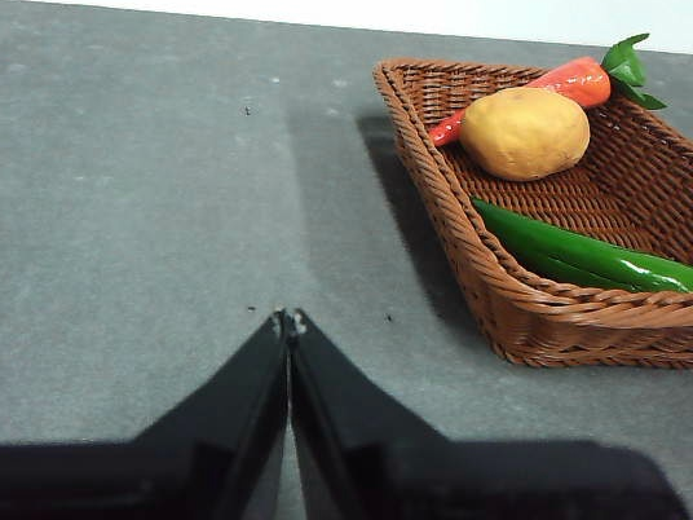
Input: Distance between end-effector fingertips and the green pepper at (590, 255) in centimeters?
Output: 23.4cm.
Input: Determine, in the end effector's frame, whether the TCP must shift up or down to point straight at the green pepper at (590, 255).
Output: Down.
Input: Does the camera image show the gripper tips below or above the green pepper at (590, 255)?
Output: Below.
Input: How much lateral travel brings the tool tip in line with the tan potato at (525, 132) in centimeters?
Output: Right 15.7cm.
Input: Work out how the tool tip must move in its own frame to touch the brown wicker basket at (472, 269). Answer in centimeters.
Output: Right 8.3cm, down 4.7cm and forward 12.6cm.
